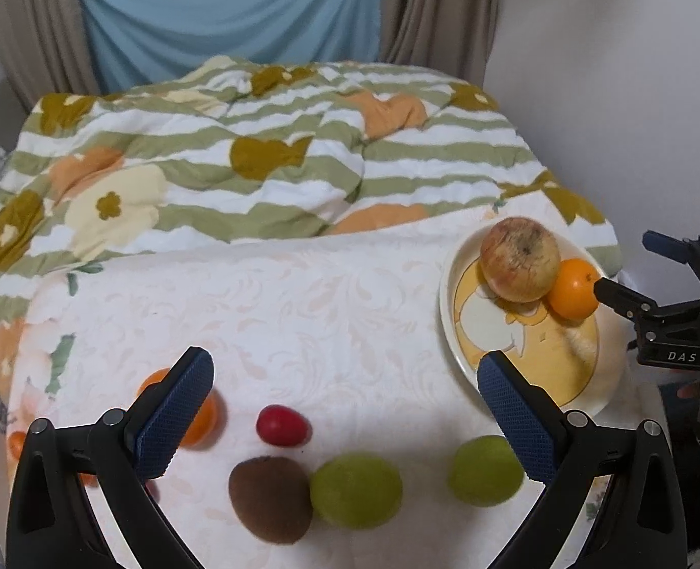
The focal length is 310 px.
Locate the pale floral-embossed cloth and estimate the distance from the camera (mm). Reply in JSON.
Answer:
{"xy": [299, 306], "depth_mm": 256}

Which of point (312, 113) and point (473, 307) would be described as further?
point (312, 113)

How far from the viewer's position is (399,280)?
273 millimetres

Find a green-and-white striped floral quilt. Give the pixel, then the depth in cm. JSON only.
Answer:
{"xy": [258, 153], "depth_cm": 58.1}

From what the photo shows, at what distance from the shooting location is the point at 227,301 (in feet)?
0.835

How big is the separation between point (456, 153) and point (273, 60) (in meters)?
0.974

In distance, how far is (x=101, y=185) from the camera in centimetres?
51.9

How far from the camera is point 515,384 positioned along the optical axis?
3.33 inches

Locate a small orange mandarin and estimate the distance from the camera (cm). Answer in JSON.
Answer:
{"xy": [207, 416], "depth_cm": 18.1}

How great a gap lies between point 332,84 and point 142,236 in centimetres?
68.7

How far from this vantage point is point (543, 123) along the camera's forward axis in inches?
30.62

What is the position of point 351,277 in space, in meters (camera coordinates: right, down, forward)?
(0.001, -0.006, 0.273)

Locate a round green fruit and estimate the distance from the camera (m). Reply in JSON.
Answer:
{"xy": [356, 491], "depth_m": 0.146}

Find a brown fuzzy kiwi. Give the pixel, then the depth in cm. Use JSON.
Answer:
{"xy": [270, 500], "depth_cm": 14.5}

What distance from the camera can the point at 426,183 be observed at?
0.599 meters

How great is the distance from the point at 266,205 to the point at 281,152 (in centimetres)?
17.7

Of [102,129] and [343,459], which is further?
[102,129]

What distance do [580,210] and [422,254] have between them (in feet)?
1.320

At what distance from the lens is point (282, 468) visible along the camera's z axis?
0.162m

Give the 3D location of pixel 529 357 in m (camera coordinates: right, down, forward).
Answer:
(0.152, 0.064, 0.231)

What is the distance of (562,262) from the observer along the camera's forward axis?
0.778 feet

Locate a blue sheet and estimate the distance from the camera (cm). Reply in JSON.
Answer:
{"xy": [232, 5], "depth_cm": 82.1}
